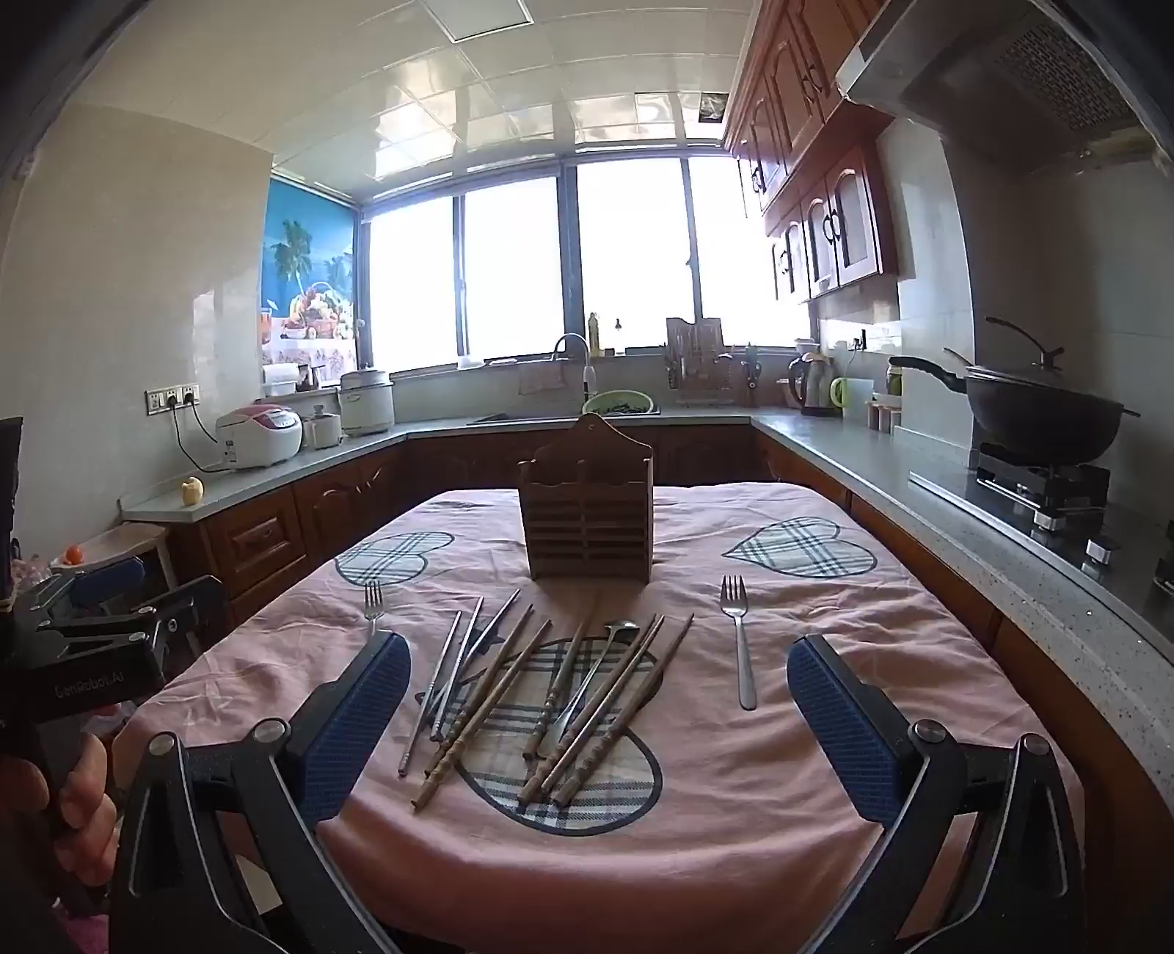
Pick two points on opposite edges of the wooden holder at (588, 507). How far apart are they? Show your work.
Actual size ≈ 14.9 cm
Edge pixels: (519, 499), (653, 499)
Size in the image = 653 - 519 = 134 px
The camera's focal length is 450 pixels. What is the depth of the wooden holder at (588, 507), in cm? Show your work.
Distance = focal length * actual size / size in the image = 450 * 14.9 / 134 = 50.0 cm
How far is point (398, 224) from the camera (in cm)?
222.9
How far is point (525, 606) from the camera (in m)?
0.462
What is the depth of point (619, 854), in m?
0.182
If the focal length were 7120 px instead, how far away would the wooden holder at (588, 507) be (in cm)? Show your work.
Distance = focal length * actual size / size in the image = 7120 * 14.9 / 134 = 791.7 cm
